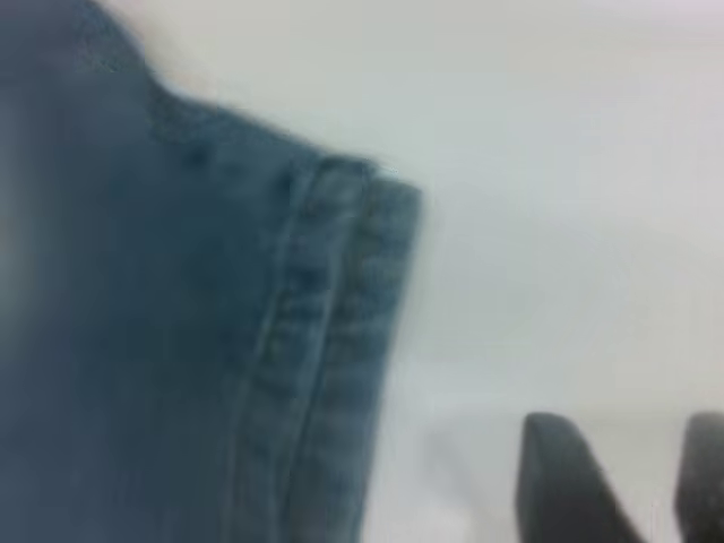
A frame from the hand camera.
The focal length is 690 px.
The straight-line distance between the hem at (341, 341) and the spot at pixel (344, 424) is 2.8 cm.
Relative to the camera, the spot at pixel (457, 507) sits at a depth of 22.6 cm.
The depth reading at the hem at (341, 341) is 23.6 cm.
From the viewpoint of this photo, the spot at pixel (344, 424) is 23.0 cm away.
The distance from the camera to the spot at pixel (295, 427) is 22.6 cm.
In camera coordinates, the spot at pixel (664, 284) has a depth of 24.5 cm.
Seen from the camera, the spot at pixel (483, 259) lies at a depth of 25.0 cm.
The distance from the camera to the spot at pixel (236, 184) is 24.9 cm.
